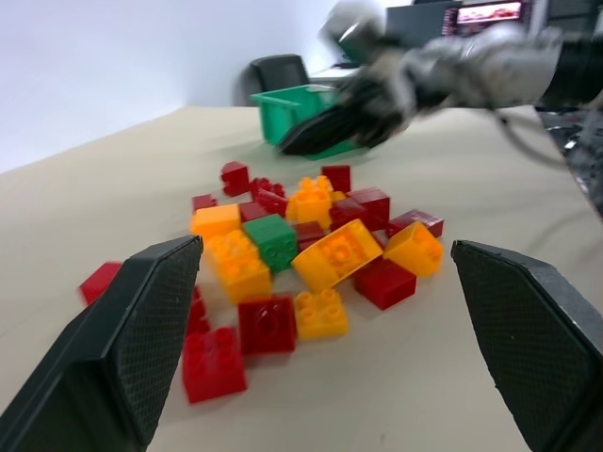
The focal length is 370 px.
Report the depth value at point (546,368).
6.7 centimeters
Could you check if point (365,342) is closer to the camera than 17 centimeters? Reply YES or NO.
NO
If you measured straight from point (546,368) to point (193,370) with a ruler, what would you get?
16.4 centimeters
Point (491,305) is how far from the camera?
8.3 centimeters
Which of point (486,85) or point (167,227) is the shorter distance from the camera?
point (486,85)
At what distance from the camera does point (172,373) appear?
8.1 centimeters
What's the spatial distance between point (486,85) and point (365,342)?
25.5 centimeters
What depth would a depth sensor at the camera report for point (193,370)?
18.8 centimeters
